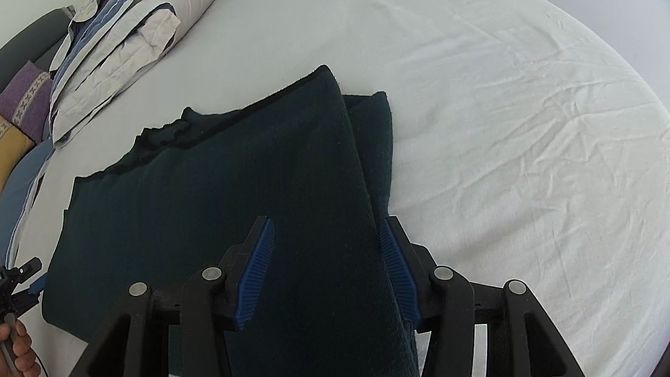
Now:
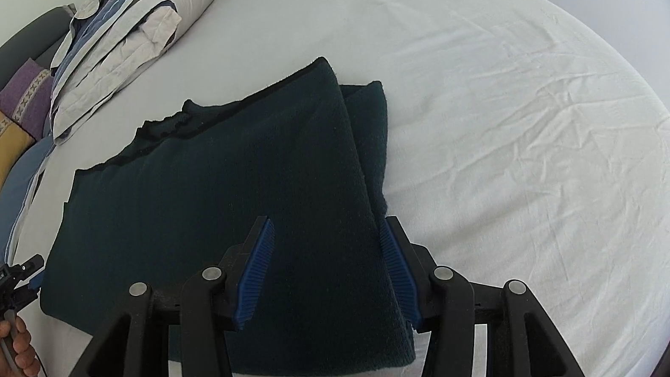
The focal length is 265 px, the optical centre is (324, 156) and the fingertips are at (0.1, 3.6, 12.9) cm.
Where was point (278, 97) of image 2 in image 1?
[280, 107]
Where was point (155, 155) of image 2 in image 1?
[154, 164]
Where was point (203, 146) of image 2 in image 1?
[204, 159]
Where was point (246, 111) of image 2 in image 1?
[247, 120]
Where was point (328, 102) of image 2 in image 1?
[331, 113]
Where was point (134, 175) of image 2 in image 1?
[133, 184]
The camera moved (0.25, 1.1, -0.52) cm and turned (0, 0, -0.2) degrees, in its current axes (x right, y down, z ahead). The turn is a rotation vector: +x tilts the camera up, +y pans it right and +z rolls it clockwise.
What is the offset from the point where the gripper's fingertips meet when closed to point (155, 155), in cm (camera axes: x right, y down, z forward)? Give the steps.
Match in image 1: (154, 164)
Lens distortion: too large to triangulate
Estimated depth ≈ 25.9 cm
Right of the camera ≈ -19.5 cm
Down from the camera ≈ -0.1 cm
Offset = (right, down, depth) - fingertips = (-19.5, -0.1, 25.9) - (0.1, 3.6, 12.9) = (-19.6, -3.7, 13.0) cm
Between the fingers? no
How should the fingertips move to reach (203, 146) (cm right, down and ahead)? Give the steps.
Match in image 1: (204, 159)
Lens distortion: too large to triangulate
Estimated depth ≈ 24.1 cm
Right of the camera ≈ -11.9 cm
Down from the camera ≈ -1.0 cm
Offset = (right, down, depth) - fingertips = (-11.9, -1.0, 24.1) - (0.1, 3.6, 12.9) = (-12.0, -4.6, 11.2) cm
Between the fingers? no
